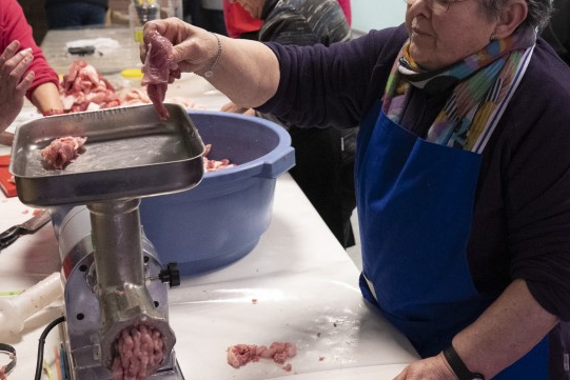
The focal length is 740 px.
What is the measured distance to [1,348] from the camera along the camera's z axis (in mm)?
1213

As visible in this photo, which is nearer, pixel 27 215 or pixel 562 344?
pixel 562 344

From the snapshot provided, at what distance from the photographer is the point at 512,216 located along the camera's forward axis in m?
1.12

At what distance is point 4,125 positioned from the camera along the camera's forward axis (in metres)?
1.47

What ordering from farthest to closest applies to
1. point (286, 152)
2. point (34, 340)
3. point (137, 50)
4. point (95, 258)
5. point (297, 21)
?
point (137, 50) → point (297, 21) → point (286, 152) → point (34, 340) → point (95, 258)

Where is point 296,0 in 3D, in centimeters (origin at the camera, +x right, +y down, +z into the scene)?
(3, -55, 213)

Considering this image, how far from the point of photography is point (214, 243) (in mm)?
1427

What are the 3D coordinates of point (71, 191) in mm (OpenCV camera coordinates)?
(-253, 0, 889)

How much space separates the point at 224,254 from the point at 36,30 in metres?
5.24

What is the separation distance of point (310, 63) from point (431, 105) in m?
0.27

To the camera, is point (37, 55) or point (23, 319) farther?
point (37, 55)

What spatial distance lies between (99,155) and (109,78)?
6.83 ft

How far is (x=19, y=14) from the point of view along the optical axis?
2293mm

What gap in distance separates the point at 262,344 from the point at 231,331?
7 centimetres

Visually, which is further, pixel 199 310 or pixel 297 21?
pixel 297 21

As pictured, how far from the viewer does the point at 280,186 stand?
1.95 meters

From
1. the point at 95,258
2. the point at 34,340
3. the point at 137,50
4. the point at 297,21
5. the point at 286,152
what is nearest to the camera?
the point at 95,258

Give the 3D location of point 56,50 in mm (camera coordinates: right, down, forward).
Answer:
(-1126, -694, 3662)

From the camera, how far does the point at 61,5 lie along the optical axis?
16.2 ft

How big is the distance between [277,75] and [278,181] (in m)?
0.67

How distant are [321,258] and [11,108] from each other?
68cm

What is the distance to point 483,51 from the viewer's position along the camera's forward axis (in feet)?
3.69

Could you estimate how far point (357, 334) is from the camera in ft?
4.19
